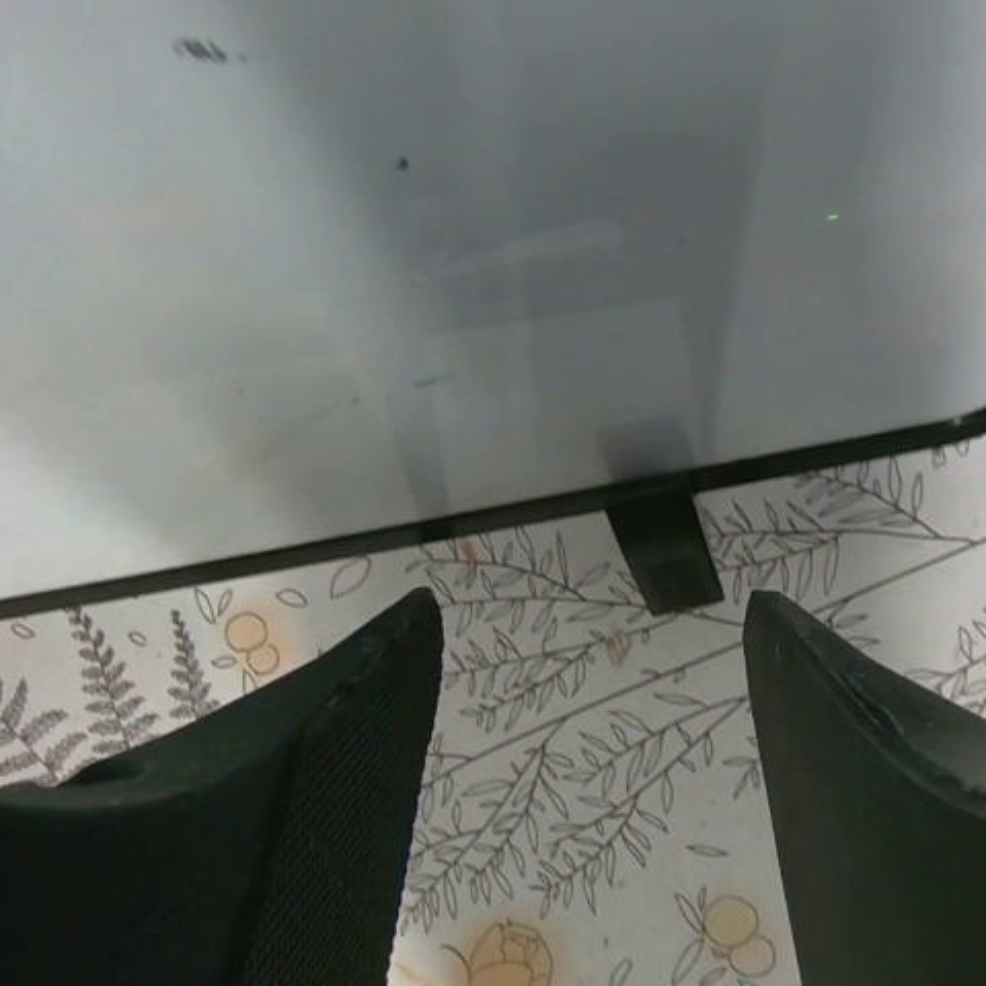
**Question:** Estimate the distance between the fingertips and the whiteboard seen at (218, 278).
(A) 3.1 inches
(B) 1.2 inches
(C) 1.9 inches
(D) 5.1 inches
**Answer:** (A)

